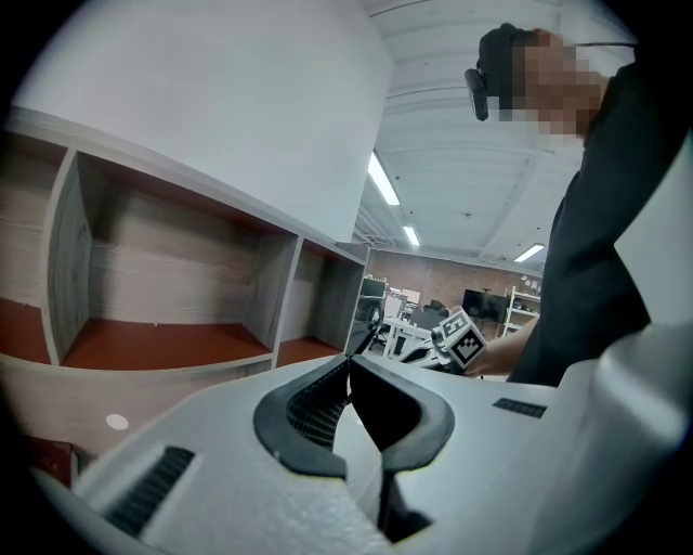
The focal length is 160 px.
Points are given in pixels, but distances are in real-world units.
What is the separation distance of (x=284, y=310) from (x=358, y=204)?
52.4cm

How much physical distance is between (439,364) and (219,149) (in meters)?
0.579

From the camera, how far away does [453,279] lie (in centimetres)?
424.0

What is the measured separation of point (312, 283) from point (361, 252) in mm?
176

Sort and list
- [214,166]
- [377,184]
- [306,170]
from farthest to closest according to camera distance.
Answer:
1. [377,184]
2. [306,170]
3. [214,166]

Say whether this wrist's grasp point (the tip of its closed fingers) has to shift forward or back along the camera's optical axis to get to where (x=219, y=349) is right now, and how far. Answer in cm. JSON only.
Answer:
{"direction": "forward", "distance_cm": 9.4}

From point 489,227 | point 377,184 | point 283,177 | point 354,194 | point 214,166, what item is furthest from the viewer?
point 489,227

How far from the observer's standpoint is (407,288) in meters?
4.707

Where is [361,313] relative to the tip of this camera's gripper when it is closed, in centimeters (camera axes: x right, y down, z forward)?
(7.7, 16.3, 78.3)

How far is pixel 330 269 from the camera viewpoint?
53.2 centimetres

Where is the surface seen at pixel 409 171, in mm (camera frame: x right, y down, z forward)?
(941, -1518, 2083)

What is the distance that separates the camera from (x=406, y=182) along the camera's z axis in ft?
7.718

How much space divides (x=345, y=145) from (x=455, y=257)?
4829 millimetres

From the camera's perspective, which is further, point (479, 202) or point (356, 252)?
point (479, 202)

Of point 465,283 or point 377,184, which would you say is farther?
point 465,283

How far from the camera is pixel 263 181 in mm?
300

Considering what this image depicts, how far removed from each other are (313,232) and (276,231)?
0.639ft

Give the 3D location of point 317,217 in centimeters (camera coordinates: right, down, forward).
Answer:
(-8.1, -16.8, 45.7)

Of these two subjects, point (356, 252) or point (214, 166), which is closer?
point (214, 166)

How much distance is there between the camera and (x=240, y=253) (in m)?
0.302

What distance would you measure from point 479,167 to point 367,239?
336.8 cm

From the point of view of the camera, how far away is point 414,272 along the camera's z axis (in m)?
4.695

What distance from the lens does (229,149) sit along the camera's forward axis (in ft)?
0.723

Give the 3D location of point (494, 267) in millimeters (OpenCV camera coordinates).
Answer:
(4232, -222, 3721)

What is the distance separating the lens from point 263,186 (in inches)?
11.93

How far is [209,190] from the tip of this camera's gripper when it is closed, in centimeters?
21.8

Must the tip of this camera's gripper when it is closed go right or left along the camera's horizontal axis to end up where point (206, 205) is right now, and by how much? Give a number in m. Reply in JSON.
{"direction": "left", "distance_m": 0.201}
